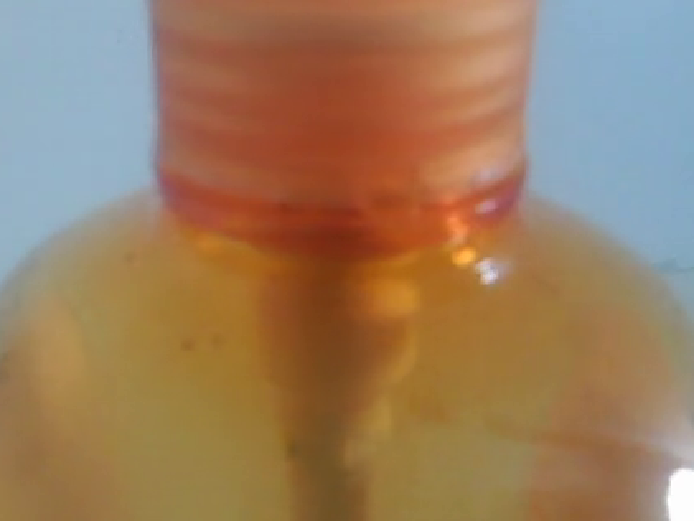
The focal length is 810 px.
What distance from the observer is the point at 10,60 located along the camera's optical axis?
36.0 cm

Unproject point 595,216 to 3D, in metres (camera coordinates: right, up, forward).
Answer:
(0.149, 0.026, 0.491)

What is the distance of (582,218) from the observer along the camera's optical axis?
489mm

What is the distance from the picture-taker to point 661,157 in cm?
47.2

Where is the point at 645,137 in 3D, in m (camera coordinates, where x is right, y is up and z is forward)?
(0.167, 0.069, 0.460)

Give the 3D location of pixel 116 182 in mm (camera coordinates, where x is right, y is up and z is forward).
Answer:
(-117, 40, 409)

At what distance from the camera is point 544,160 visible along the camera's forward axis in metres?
0.457

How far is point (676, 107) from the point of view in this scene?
45.2 cm

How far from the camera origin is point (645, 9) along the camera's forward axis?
16.07 inches

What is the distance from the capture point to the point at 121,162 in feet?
1.319

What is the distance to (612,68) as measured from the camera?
1.401 ft

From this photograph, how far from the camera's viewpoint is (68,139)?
389mm

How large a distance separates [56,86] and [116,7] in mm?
48
